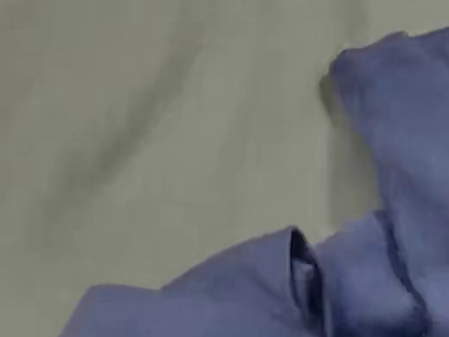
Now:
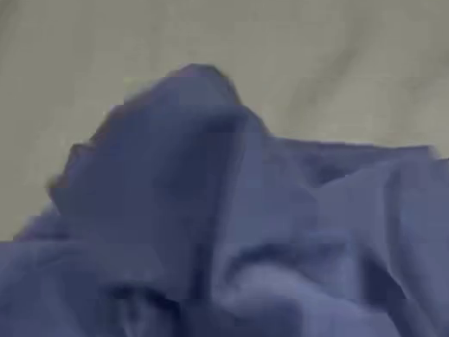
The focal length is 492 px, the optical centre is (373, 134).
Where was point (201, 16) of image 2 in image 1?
out of view
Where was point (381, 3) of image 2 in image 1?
[221, 17]
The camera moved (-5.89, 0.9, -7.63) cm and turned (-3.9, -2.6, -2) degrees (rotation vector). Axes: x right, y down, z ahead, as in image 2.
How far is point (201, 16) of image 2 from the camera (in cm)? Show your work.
Match in image 1: out of view, so can't triangulate
Estimated depth ≈ 23.9 cm
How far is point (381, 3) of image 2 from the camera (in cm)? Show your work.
Match in image 1: (221, 17)
Lens distortion: too large to triangulate
Estimated depth ≈ 27.7 cm
